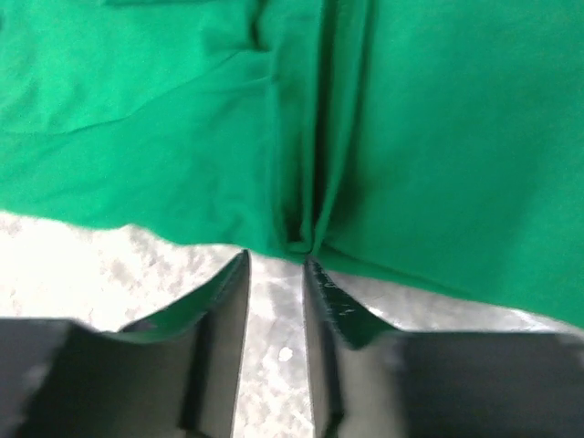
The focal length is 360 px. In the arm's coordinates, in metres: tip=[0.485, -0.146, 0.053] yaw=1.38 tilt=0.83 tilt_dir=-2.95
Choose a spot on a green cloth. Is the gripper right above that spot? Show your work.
Green cloth: pixel (396, 139)
Spot straight below the gripper: (297, 252)
Gap right in the picture ≈ 0.043 m
Gap up in the picture ≈ 0.053 m
Picture right, in the arm's axes = (cos(yaw), sin(yaw)) = (cos(1.38), sin(1.38)) = (0.190, 0.982)
Picture up, in the arm's axes = (-sin(yaw), cos(yaw)) = (-0.982, 0.190)
Move = gap right · picture right + gap up · picture up = 0.043 · (0.190, 0.982) + 0.053 · (-0.982, 0.190) = (-0.044, 0.052) m
Goal = tip + move = (0.485, -0.146) + (-0.044, 0.052) = (0.441, -0.094) m
Distance to move = √((-0.044)² + 0.052²) = 0.068 m
Lined up (within 0.02 m)? 0.068 ≥ 0.02, so no
